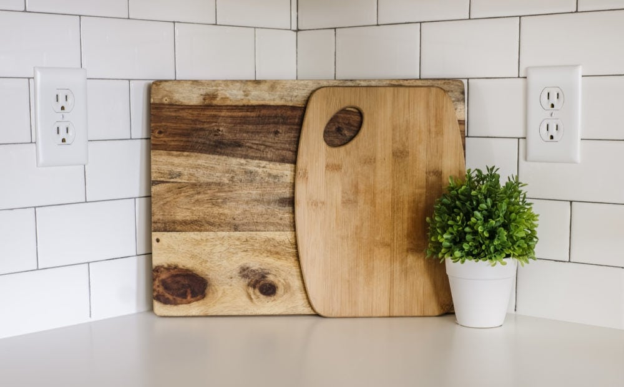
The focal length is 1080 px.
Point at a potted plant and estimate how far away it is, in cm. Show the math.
Position in the image: (482, 242)
Edges: (478, 327), (487, 167)
Apparent size = √((487 − 478)² + (327 − 167)²) = 160 px
Actual size ≈ 18.3 cm
Distance from the camera = focal length × actual size / apparent size = 1080 × 18.3 / 160 = 123.5 cm
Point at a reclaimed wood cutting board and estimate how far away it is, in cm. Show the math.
Position in the image: (236, 192)
Edges: (181, 314), (283, 82)
Apparent size = √((283 − 181)² + (314 − 82)²) = 253 px
Actual size ≈ 31.0 cm
Distance from the camera = focal length × actual size / apparent size = 1080 × 31.0 / 253 = 132.3 cm
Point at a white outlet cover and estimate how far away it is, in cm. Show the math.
Position in the image: (52, 116)
Edges: (58, 67), (62, 164)
Apparent size = √((62 − 58)² + (164 − 67)²) = 97 px
Actual size ≈ 11.3 cm
Distance from the camera = focal length × actual size / apparent size = 1080 × 11.3 / 97 = 125.8 cm
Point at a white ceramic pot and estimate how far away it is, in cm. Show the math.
Position in the image: (481, 291)
Edges: (475, 327), (485, 261)
Apparent size = √((485 − 475)² + (327 − 261)²) = 67 px
Actual size ≈ 7.8 cm
Distance from the camera = focal length × actual size / apparent size = 1080 × 7.8 / 67 = 125.7 cm
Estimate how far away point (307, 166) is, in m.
1.308
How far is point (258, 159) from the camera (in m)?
1.321
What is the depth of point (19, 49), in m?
1.219
